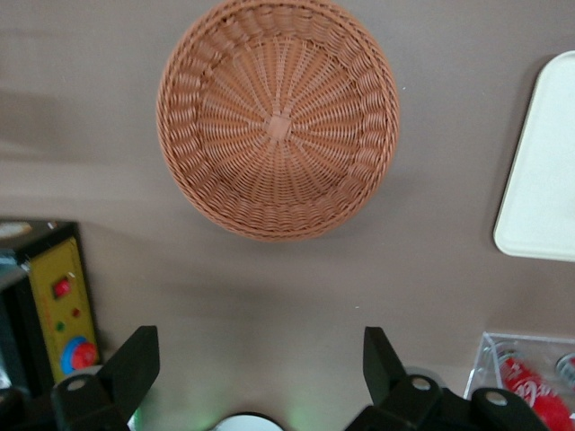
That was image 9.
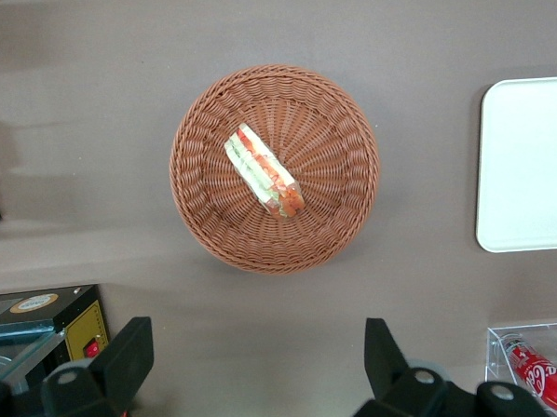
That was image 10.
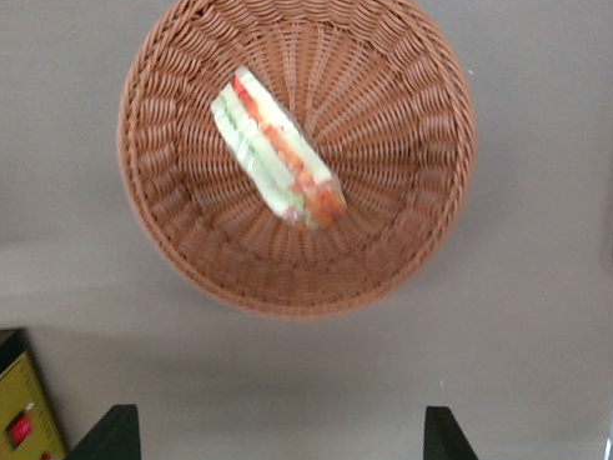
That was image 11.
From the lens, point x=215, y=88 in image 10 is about 48.5 centimeters away.
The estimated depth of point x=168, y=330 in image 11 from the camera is 51.7 centimeters.
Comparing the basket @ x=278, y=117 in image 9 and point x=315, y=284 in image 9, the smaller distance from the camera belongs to the basket @ x=278, y=117 in image 9.
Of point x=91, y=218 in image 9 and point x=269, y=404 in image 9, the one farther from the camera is point x=269, y=404 in image 9.
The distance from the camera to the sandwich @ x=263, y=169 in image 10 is 46.4 centimeters.
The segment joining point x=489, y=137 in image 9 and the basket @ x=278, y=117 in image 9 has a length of 27.8 centimeters.
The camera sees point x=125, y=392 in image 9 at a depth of 11.8 centimeters.
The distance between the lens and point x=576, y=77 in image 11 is 43.1 centimeters.
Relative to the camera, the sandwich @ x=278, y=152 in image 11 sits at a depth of 36.2 centimeters.
